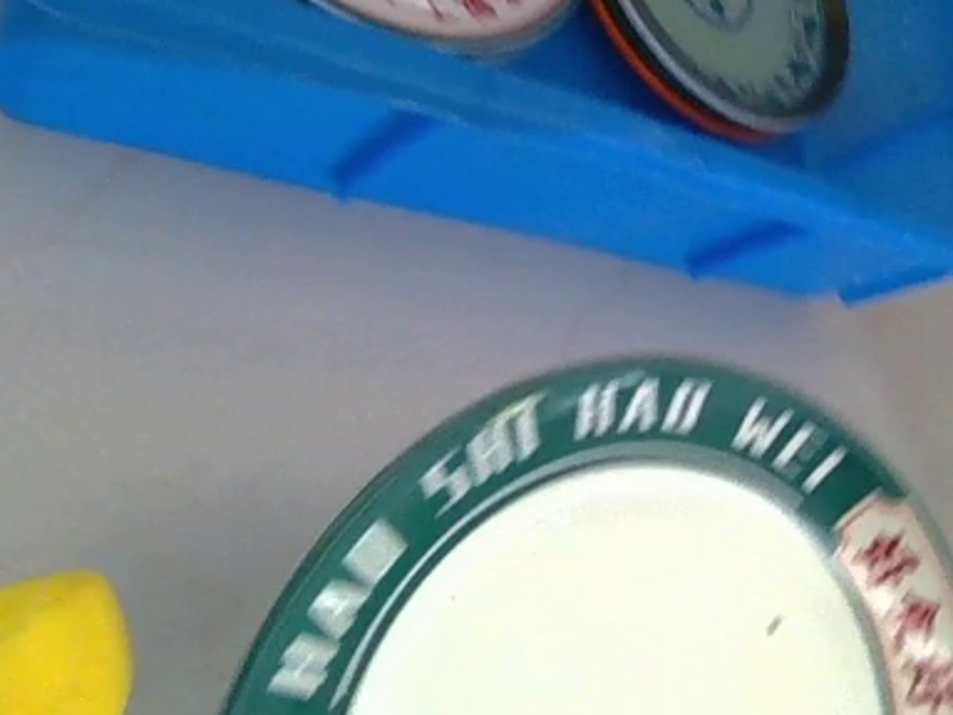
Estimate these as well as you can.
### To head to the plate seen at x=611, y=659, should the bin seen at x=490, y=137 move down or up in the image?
down

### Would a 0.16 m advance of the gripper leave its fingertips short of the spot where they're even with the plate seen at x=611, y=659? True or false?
False.

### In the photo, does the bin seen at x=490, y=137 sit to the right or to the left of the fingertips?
left

